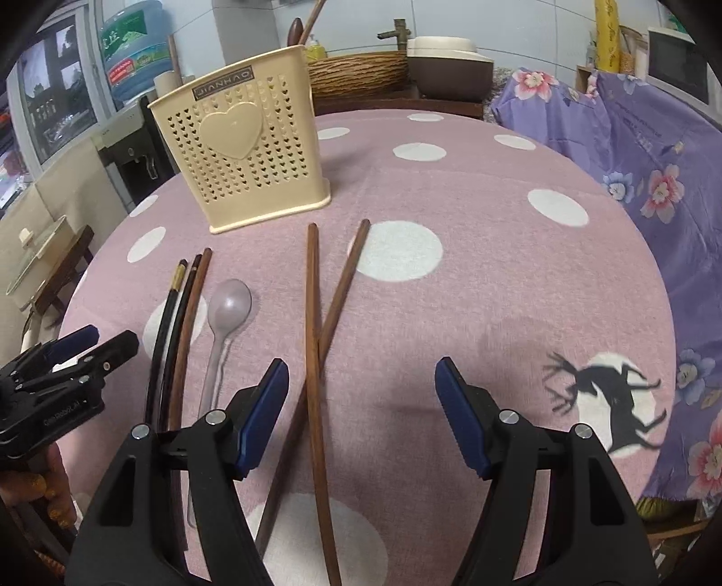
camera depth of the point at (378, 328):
16.1 cm
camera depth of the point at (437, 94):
57.3 cm
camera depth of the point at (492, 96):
55.8 cm
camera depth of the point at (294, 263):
20.9 cm
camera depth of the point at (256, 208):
24.8 cm
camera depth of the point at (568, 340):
13.4 cm
